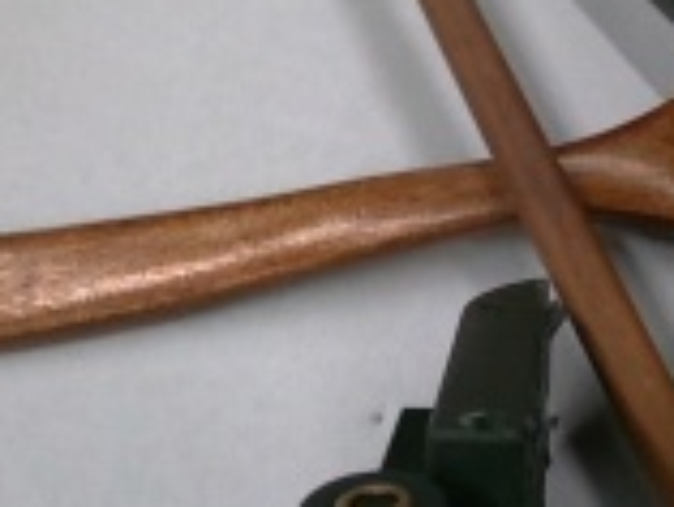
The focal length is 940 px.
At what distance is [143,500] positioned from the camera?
11.4 centimetres

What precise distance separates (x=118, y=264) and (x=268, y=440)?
1.19 inches

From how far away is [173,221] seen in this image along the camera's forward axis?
12.4 centimetres

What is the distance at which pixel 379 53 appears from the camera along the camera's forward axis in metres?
0.13

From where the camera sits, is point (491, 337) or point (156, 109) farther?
point (156, 109)

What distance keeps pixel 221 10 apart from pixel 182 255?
0.04 meters

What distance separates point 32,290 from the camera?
0.13m

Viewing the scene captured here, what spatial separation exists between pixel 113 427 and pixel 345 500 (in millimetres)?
60

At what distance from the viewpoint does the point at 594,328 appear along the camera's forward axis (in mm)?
84

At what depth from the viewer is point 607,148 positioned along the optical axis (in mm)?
104

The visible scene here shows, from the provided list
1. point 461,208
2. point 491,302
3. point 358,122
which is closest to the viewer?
point 491,302

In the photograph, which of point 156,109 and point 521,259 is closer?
point 521,259

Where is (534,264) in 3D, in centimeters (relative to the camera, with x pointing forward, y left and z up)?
(11.0, -2.4, -0.1)

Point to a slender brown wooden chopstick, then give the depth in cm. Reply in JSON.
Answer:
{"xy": [500, 113], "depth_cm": 10.0}

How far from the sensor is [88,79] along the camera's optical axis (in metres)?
0.14

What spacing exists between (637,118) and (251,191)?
51 mm

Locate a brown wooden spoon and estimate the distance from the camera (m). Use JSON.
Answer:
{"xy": [285, 234], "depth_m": 0.119}

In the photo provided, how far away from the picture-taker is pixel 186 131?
0.14 meters

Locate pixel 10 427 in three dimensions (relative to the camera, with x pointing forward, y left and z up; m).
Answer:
(0.123, 0.038, -0.021)
